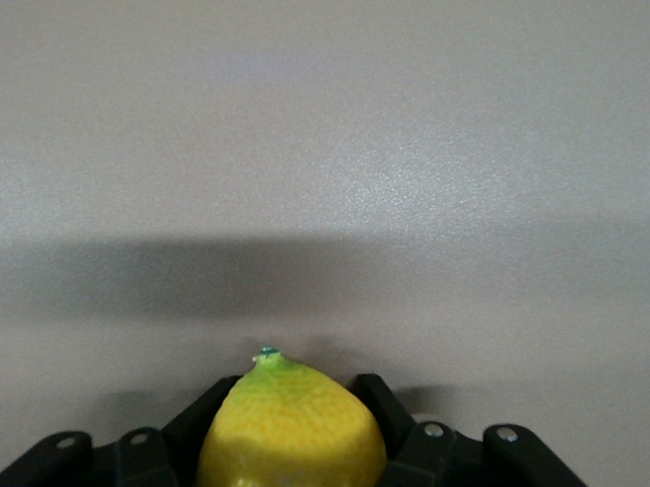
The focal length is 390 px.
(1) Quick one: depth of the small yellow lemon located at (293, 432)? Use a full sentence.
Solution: From the lens, the small yellow lemon located at (293, 432) is about 11.0cm away.
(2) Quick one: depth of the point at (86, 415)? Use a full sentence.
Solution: From the lens, the point at (86, 415) is about 14.7cm away.
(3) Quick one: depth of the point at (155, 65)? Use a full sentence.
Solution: From the lens, the point at (155, 65) is about 14.3cm away.
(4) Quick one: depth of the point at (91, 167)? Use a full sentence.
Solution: From the lens, the point at (91, 167) is about 14.4cm away.
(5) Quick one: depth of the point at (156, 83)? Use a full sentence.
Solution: From the lens, the point at (156, 83) is about 14.3cm away.
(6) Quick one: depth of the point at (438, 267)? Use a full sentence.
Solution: From the lens, the point at (438, 267) is about 14.7cm away.
